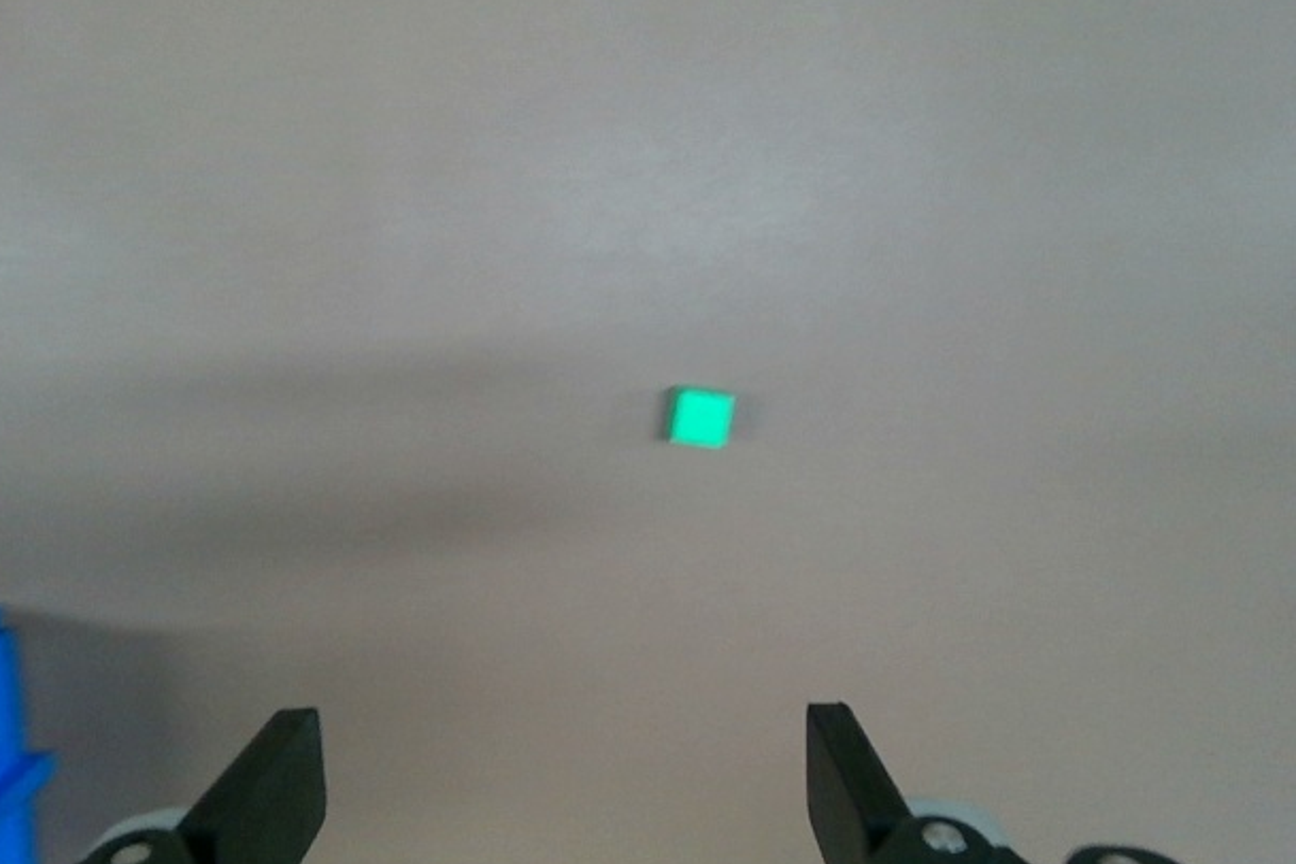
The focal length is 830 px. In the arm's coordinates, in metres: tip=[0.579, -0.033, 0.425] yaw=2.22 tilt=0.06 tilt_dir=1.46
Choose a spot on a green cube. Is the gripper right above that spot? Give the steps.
Green cube: pixel (696, 413)
Going straight down, the gripper lands at: (571, 405)
Offset right in the image ≈ 0.087 m
Offset up in the image ≈ -0.003 m
Image right, in the arm's axes = (cos(yaw), sin(yaw)) = (cos(2.22), sin(2.22)) = (-0.605, 0.797)
Image up, in the arm's axes = (-sin(yaw), cos(yaw)) = (-0.797, -0.605)
Move = offset right * image right + offset up * image up = 0.087 * (-0.605, 0.797) + (-0.003) * (-0.797, -0.605) = (-0.050, 0.071) m
Goal = tip + move = (0.579, -0.033) + (-0.050, 0.071) = (0.529, 0.038) m
Distance to move = sqrt((-0.050)^2 + 0.071^2) = 0.087 m
Lined up (within 0.02 m)? 0.087 >= 0.02, so no
